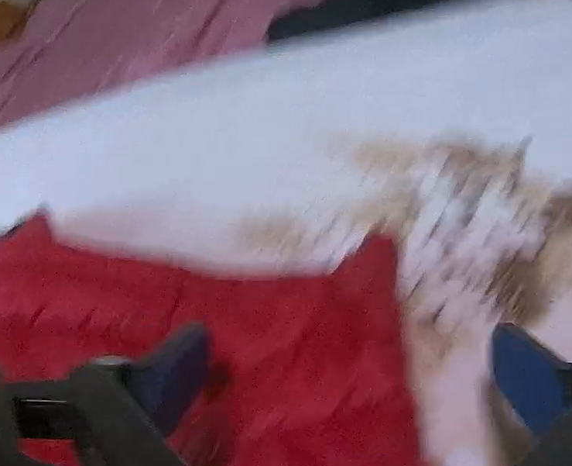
Of the pair the spot at (444, 196) and the jacket at (81, 333), the one farther out is the spot at (444, 196).
In camera coordinates, the spot at (288, 265) has a depth of 235 mm.
The distance from the camera to the spot at (84, 311) comes out to 201 mm.
Between the spot at (421, 396) and the jacket at (81, 333), the distance is 119 mm.
Measured from the camera, the closer of the spot at (353, 150) and the spot at (421, 396) is the spot at (421, 396).
The straight-line distance between the spot at (567, 349) and the spot at (84, 311) is 167 mm.
The spot at (353, 150) and the spot at (444, 196) sit about 55 mm from each other.
The estimated depth of the spot at (567, 349) from the camera is 169 mm.
